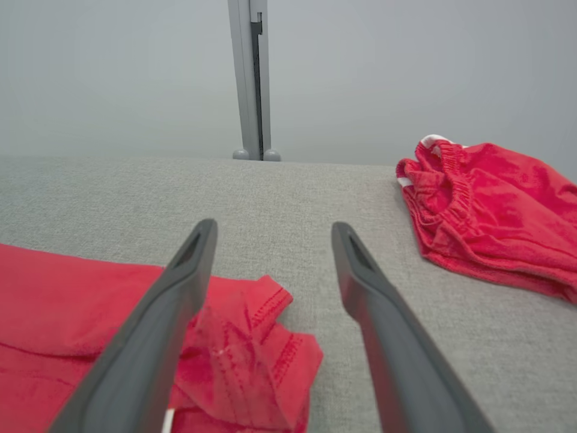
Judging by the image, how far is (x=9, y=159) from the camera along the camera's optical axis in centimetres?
38.2

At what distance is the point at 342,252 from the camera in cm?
9.2

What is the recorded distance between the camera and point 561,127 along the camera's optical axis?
1.823 ft

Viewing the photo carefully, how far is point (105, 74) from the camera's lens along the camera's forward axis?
0.590m

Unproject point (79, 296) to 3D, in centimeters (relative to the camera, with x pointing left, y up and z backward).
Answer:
(13.4, -5.1, -18.1)

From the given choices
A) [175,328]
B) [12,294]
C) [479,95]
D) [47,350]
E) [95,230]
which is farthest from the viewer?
[479,95]

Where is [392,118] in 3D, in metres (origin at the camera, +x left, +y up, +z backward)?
(-0.206, 0.196, -0.588)

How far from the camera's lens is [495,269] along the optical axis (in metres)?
0.201

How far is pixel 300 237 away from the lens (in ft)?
0.775

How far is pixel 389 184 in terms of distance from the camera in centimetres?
31.9

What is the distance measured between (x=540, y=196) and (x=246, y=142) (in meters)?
0.530

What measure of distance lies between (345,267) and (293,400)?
8.4 cm

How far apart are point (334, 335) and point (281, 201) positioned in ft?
0.468

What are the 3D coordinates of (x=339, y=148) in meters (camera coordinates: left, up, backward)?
(-0.109, 0.149, -0.638)

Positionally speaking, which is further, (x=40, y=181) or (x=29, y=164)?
(x=29, y=164)

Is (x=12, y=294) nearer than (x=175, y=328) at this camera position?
No

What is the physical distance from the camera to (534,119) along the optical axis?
55.5 cm

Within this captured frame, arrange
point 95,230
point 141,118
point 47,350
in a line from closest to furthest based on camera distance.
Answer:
point 47,350 < point 95,230 < point 141,118

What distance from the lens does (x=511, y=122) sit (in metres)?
0.563

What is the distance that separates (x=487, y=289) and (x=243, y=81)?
542 mm

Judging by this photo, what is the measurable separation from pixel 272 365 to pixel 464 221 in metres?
0.167

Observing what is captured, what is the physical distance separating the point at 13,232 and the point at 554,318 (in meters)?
0.407

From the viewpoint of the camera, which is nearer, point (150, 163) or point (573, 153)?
point (150, 163)
